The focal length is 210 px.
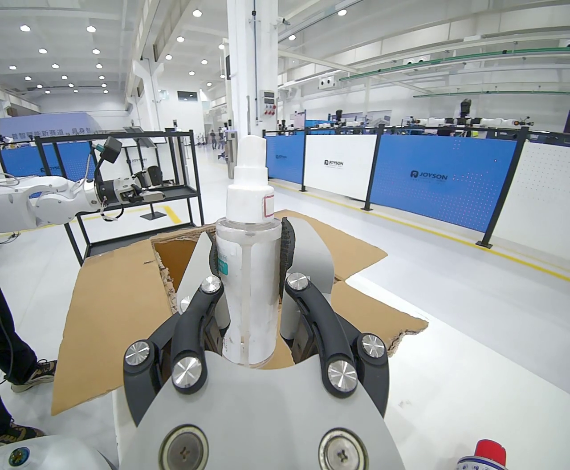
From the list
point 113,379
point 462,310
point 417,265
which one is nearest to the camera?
point 113,379

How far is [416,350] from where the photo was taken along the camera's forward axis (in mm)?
377

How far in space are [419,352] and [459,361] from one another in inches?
2.78

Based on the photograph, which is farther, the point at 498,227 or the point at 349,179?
the point at 349,179

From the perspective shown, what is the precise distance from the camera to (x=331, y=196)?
365.5 cm

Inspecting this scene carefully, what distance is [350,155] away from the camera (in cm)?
311.9

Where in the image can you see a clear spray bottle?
[246, 284]

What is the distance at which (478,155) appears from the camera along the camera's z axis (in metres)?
1.921

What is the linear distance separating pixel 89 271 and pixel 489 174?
115.64 inches

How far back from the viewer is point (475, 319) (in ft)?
4.019

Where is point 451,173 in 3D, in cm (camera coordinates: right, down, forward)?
(196.1, -60.9, 215.6)

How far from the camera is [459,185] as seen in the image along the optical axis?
2119mm

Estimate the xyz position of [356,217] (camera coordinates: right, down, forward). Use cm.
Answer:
(111.1, -16.4, 275.2)

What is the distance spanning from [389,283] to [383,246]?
1.906ft

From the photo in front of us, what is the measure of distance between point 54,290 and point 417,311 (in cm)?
220.7

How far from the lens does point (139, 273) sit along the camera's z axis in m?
0.336

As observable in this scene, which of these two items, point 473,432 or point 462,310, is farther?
point 462,310

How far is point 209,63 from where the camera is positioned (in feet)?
16.606
